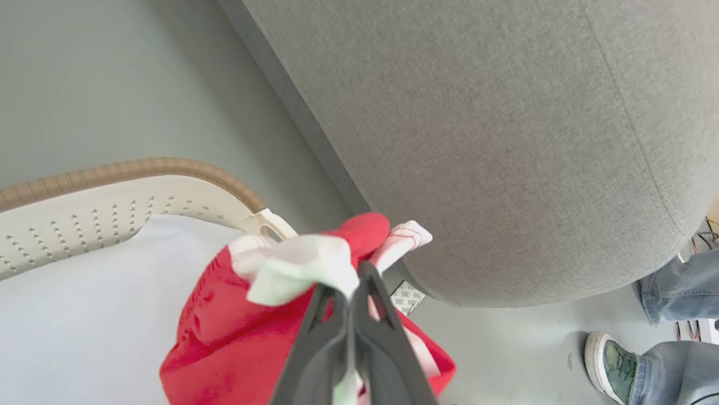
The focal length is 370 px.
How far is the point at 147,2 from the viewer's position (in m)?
0.422

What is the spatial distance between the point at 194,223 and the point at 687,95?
1.214 ft

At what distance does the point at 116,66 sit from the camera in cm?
38.2

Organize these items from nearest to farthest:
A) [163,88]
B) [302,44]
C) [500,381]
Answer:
[302,44]
[163,88]
[500,381]

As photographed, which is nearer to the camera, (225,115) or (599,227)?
(599,227)

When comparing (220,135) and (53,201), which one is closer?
(53,201)

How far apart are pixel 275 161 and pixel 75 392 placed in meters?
0.303

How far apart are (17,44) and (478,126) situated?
16.65 inches

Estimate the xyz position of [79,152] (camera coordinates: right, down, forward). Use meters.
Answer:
(-0.266, -0.048, 0.338)

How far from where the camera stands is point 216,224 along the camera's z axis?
0.281 m

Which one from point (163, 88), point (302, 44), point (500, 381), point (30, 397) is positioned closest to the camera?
point (30, 397)

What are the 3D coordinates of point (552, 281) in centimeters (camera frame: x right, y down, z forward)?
(15.5, 6.4, 29.6)

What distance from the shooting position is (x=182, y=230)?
295 mm

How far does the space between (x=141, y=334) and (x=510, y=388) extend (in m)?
0.568

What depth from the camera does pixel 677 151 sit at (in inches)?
10.24

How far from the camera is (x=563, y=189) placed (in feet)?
0.847

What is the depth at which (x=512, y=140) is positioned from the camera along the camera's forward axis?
0.257 m

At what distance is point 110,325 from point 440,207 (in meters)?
0.273

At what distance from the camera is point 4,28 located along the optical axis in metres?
0.332

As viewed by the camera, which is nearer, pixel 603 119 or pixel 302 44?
pixel 603 119

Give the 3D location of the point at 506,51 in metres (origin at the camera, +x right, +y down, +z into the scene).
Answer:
(0.091, -0.093, 0.241)

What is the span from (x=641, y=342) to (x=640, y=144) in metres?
0.897

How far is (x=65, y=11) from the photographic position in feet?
1.209
